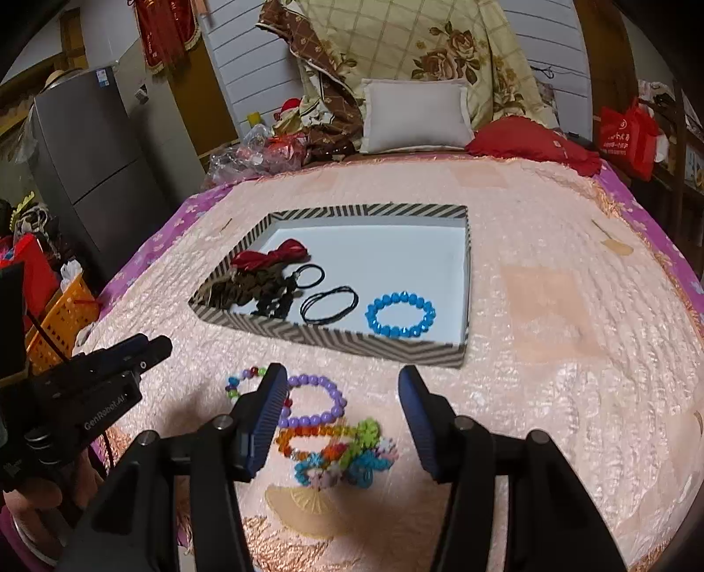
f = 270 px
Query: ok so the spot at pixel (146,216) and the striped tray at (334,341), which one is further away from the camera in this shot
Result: The spot at pixel (146,216).
